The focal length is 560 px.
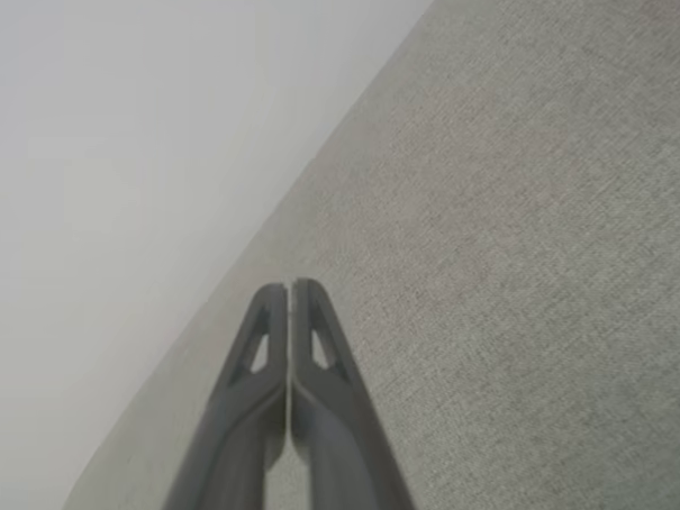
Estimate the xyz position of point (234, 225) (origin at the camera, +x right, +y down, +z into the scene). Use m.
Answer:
(-0.121, -0.034, 0.625)

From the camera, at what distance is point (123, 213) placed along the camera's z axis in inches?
23.09

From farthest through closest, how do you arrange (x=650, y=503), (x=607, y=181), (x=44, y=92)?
(x=44, y=92), (x=607, y=181), (x=650, y=503)

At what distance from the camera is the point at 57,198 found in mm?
559

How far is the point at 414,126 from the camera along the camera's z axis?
31.3 cm

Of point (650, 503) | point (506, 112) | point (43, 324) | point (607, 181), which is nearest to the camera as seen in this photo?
point (650, 503)

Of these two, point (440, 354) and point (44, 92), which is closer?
point (440, 354)

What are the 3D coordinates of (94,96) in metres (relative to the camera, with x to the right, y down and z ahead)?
(-0.245, -0.159, 0.517)

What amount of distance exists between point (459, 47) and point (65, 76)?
0.388 metres

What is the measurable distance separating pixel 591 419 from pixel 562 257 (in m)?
0.053

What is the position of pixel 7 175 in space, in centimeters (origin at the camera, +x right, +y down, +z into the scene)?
(-34.3, -8.0, 52.9)

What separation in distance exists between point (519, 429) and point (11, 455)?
2.446ft

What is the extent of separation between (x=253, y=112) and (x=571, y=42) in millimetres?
401

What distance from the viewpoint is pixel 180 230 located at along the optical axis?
0.615 m

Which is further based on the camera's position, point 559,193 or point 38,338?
point 38,338

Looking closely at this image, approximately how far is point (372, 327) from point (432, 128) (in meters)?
0.112

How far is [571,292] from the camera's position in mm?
190

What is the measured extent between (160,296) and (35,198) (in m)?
0.182

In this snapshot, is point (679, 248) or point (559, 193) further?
point (559, 193)

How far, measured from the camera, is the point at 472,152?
0.257 meters

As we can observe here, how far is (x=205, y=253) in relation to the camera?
0.631 m

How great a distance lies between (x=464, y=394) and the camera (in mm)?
209

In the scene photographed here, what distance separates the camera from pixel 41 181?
1.782 ft
